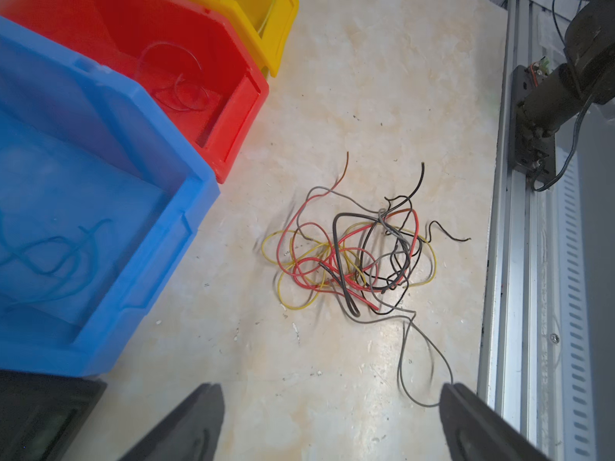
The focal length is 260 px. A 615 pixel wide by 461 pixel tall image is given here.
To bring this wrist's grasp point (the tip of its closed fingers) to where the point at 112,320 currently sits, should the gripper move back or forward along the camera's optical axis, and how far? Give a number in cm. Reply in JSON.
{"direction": "forward", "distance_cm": 7.4}

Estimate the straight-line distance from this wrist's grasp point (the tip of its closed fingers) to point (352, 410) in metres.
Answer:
0.157

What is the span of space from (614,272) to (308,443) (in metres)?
0.432

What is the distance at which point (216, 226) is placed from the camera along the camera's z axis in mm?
255

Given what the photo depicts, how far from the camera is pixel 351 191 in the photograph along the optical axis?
0.292 m

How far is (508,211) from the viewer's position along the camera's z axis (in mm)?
321

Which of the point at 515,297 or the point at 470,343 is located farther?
the point at 515,297

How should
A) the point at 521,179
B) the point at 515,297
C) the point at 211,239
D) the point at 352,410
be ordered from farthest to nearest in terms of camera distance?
the point at 521,179 → the point at 515,297 → the point at 211,239 → the point at 352,410

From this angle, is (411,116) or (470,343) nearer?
(470,343)

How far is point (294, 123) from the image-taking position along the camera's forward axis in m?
0.311

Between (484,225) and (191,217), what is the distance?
0.325m

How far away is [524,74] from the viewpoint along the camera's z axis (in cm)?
40.2

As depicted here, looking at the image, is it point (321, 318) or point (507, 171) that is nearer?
point (321, 318)

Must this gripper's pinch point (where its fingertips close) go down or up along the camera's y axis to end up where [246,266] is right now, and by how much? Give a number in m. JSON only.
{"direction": "up", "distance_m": 0.023}

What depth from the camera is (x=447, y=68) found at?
0.396 metres

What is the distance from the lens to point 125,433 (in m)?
0.190

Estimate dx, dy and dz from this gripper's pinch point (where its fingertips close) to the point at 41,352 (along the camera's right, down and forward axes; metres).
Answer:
(-0.143, 0.004, 0.047)

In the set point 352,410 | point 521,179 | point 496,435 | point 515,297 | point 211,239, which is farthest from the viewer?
point 521,179

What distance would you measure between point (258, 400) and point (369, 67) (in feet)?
1.312

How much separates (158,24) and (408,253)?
1.010ft

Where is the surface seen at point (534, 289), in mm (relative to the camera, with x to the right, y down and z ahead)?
(269, 64, 284)

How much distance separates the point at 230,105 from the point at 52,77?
0.381 ft

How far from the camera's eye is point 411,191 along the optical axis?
30.6cm

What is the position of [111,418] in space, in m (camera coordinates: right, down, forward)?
(-0.143, 0.129, 0.193)

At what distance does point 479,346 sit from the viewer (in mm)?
253

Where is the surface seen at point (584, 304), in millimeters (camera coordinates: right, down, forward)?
(336, 83, 286)

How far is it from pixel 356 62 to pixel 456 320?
33.5cm
